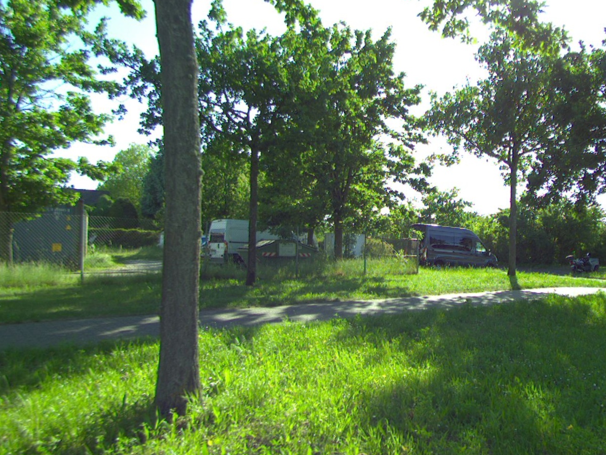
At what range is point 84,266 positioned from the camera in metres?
23.5

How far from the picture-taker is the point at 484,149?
18034 mm

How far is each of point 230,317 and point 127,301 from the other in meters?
2.59

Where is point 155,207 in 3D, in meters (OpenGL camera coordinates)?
(-18.28, 2.33, -65.11)

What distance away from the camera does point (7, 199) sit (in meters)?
14.7

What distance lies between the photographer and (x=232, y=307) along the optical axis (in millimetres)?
9738

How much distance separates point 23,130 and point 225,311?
25.5ft

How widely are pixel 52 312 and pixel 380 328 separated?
5.37m

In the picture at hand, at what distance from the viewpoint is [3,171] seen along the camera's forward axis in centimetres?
1448

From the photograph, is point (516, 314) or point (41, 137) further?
point (41, 137)

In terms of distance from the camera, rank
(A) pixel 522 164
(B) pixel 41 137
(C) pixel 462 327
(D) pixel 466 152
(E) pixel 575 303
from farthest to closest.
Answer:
(A) pixel 522 164 → (D) pixel 466 152 → (B) pixel 41 137 → (E) pixel 575 303 → (C) pixel 462 327

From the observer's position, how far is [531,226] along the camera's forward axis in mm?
39988

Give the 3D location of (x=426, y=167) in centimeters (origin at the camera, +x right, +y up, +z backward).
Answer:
(502, 234, -2012)

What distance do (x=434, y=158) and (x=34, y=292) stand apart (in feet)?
51.6

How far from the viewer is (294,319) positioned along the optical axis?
8136mm

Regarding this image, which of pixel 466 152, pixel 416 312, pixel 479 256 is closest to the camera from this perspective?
pixel 416 312

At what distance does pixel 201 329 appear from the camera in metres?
6.74

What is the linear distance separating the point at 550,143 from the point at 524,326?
809 centimetres

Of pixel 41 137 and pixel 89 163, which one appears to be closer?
pixel 41 137

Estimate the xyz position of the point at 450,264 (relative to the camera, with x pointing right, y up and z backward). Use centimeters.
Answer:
(694, -166, -2306)

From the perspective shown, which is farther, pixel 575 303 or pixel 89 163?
pixel 89 163

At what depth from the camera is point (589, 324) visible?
863cm

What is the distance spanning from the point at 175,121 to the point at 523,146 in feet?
66.4
